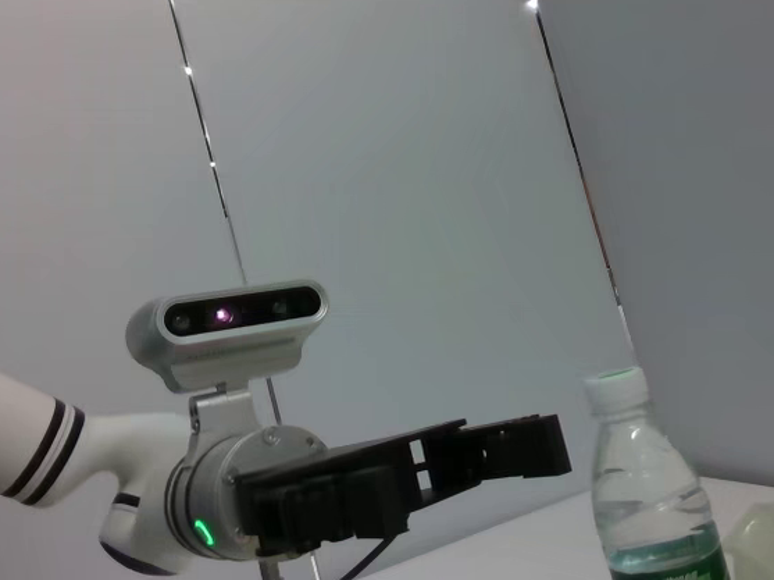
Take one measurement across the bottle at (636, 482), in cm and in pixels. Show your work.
Real size ≈ 5.4 cm
Opposite edges: (591, 493), (692, 470)
Size in the image = √((692 − 591)² + (493 − 470)²) = 104 px
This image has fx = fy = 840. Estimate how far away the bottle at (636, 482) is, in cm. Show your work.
Depth = focal length × real size / size in the image = 840 × 5.4 / 104 = 43.6 cm
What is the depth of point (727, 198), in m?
0.761
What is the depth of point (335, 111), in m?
0.901
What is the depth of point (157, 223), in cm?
83.0
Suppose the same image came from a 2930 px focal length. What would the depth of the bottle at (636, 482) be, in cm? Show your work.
Depth = focal length × real size / size in the image = 2930 × 5.4 / 104 = 152.1 cm
